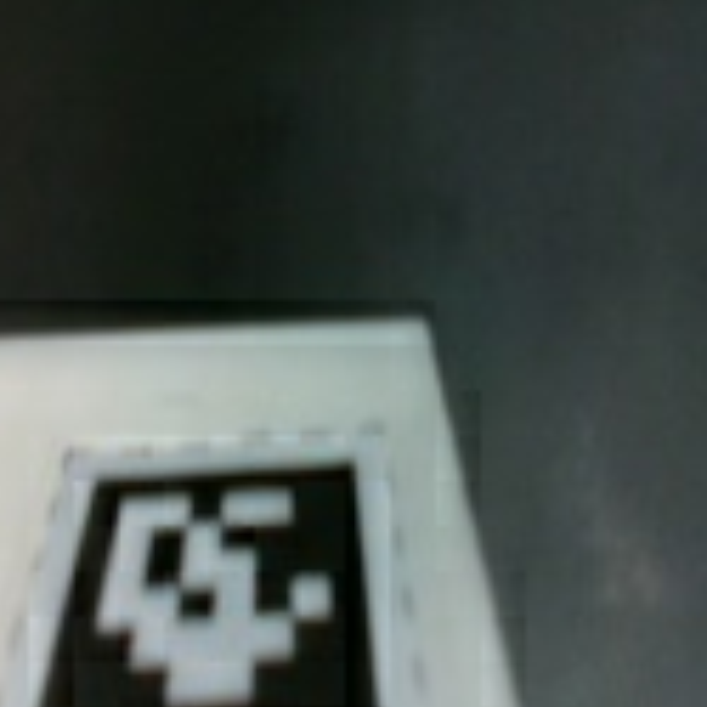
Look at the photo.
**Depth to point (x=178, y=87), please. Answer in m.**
Estimated at 0.13 m.

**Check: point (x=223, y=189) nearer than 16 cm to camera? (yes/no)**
yes

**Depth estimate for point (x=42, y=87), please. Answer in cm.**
Close to 13 cm.

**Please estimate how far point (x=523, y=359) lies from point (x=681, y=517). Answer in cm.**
Close to 3 cm.

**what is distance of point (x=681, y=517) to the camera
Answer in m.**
Its depth is about 0.15 m.

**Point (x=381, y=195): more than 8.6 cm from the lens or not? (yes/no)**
yes

